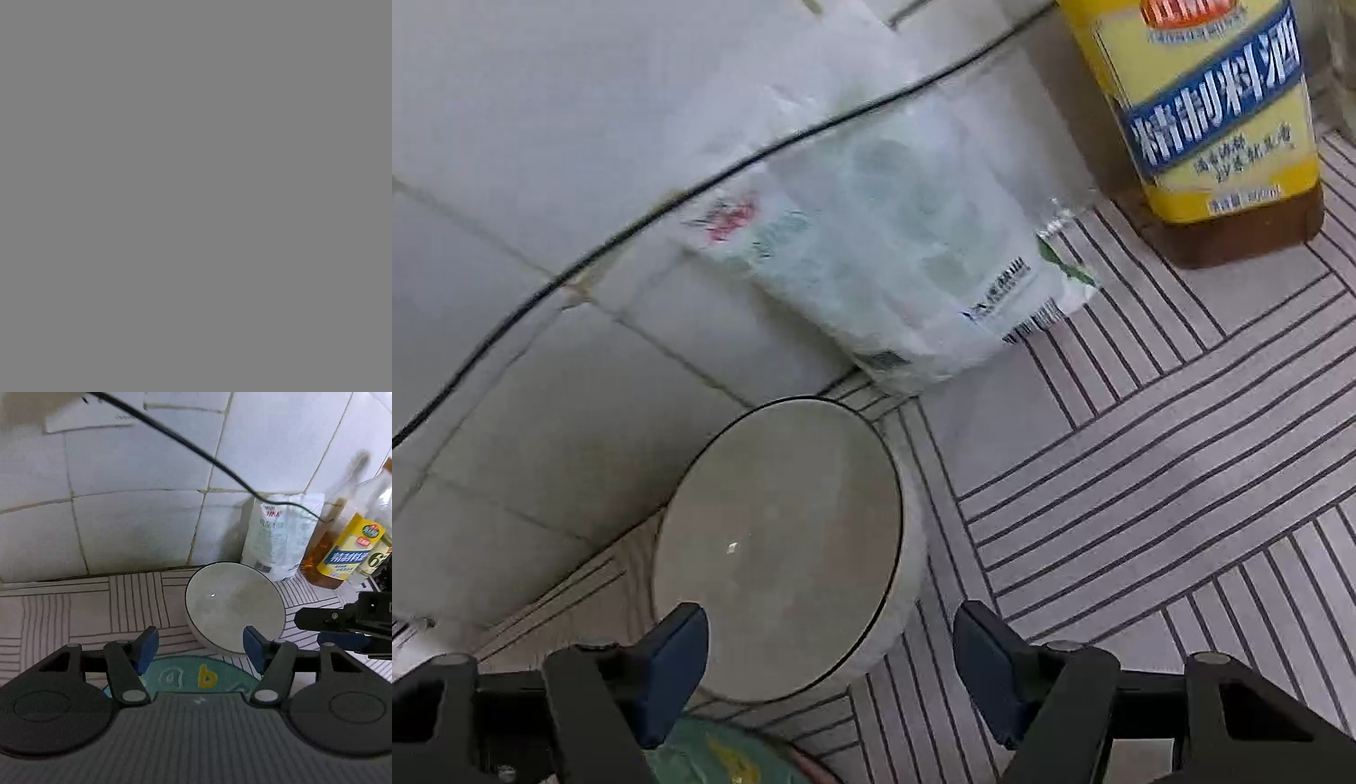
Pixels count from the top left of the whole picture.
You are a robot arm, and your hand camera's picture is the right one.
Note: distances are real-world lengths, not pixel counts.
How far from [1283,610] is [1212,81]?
0.544ft

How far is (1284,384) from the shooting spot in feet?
0.688

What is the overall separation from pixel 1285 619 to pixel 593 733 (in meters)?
0.202

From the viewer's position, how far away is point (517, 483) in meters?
0.315

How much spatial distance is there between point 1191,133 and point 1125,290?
83 millimetres

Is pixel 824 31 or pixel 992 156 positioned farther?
pixel 992 156

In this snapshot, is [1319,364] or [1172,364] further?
[1172,364]

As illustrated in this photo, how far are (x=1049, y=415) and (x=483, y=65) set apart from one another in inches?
9.46

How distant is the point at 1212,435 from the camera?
8.57 inches

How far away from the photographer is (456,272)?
0.724 ft

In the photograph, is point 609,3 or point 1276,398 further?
point 1276,398

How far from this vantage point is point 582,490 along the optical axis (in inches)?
13.18

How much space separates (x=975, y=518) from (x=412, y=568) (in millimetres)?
340

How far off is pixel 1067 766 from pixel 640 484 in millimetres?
319

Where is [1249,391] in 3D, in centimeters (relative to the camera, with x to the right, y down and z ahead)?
(13.6, -0.3, 21.7)

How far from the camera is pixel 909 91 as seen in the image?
19.7 centimetres

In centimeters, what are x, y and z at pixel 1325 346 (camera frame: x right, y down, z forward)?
(16.6, -2.1, 20.6)

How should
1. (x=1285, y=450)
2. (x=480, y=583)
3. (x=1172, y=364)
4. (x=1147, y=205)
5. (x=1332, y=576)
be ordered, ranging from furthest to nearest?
(x=480, y=583), (x=1147, y=205), (x=1172, y=364), (x=1285, y=450), (x=1332, y=576)

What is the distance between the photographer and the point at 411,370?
24.3 cm

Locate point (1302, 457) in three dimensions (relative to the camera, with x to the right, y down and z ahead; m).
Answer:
(0.148, 0.018, 0.195)

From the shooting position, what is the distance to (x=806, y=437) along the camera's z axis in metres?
0.259

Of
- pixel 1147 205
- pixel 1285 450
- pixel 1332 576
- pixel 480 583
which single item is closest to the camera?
pixel 1332 576

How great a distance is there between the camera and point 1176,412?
229mm
